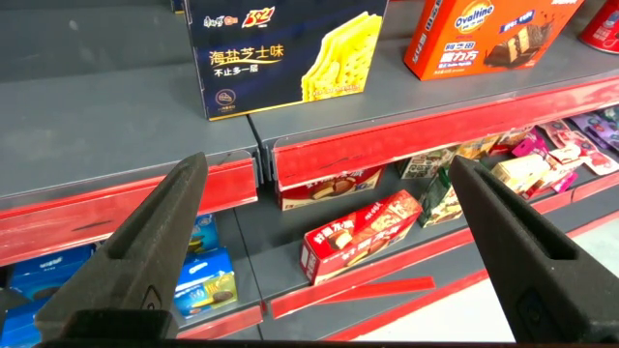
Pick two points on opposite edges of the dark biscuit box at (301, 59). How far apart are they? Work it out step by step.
True size ≈ 15.0 cm
Opposite edges: (195, 59), (370, 59)
Apparent size = 370 − 195 = 175 px
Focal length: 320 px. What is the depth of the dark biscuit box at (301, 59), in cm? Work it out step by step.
Depth = focal length × true size / apparent size = 320 × 15.0 / 175 = 27.4 cm
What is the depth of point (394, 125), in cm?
29.1
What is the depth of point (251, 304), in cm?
57.6
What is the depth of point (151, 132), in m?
0.262
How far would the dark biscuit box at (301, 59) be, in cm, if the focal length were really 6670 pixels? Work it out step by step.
Depth = focal length × true size / apparent size = 6670 × 15.0 / 175 = 571.7 cm
